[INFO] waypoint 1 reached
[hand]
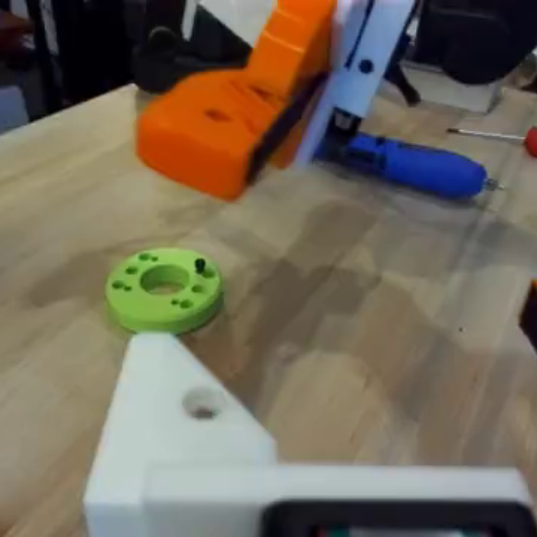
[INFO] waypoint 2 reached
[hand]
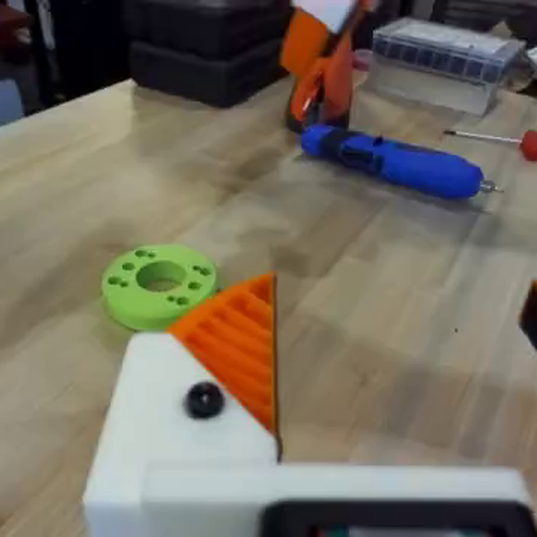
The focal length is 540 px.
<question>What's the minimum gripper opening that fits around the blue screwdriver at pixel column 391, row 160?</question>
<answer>43 mm</answer>
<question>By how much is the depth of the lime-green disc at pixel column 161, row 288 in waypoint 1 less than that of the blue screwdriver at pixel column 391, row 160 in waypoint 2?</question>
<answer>142 mm</answer>
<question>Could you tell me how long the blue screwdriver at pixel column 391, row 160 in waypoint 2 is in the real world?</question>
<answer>207 mm</answer>
